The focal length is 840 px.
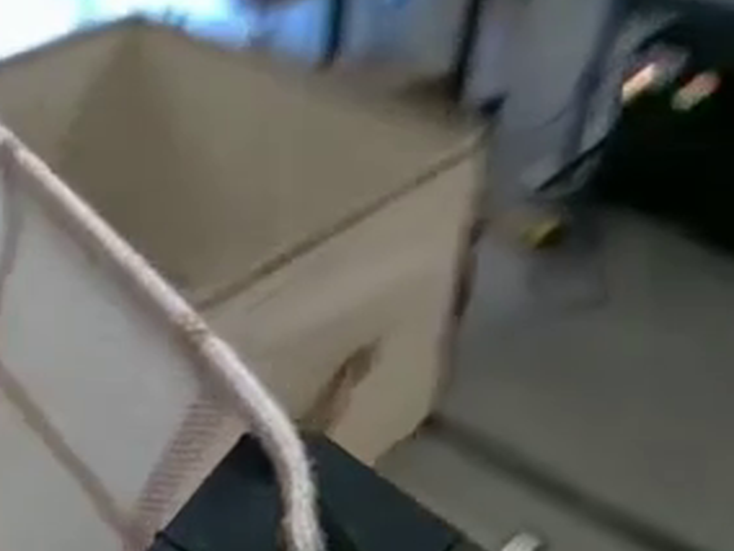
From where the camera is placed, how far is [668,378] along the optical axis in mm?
2096

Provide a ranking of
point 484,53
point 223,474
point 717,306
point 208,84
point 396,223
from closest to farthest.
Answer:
point 223,474
point 396,223
point 208,84
point 717,306
point 484,53

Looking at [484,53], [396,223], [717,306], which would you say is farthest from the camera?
[484,53]

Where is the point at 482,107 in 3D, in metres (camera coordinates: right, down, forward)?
(0.395, -0.601, 3.192)

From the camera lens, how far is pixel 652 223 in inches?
107.27

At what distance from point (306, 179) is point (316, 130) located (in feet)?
0.113

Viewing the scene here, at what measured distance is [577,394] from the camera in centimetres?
200.8

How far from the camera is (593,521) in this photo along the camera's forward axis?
5.565 ft

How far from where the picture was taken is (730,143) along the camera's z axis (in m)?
2.513

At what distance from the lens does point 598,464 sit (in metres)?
1.833

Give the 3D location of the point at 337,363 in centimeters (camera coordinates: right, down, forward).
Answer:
(-1.7, 4.7, 44.9)

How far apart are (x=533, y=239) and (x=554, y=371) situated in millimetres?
576

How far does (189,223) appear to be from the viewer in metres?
0.632

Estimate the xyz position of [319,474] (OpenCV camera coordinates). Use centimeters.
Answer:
(-0.5, 2.1, 8.9)

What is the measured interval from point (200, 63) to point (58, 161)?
0.400 feet

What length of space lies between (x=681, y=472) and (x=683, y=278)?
0.768 meters

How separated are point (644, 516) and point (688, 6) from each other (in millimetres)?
1510

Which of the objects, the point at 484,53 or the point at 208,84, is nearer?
the point at 208,84

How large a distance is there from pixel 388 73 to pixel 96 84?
8.775ft

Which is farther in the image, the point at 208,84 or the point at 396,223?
the point at 208,84

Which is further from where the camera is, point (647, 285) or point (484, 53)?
point (484, 53)

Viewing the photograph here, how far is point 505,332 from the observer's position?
7.119 ft

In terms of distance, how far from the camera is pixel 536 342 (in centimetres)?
215.5
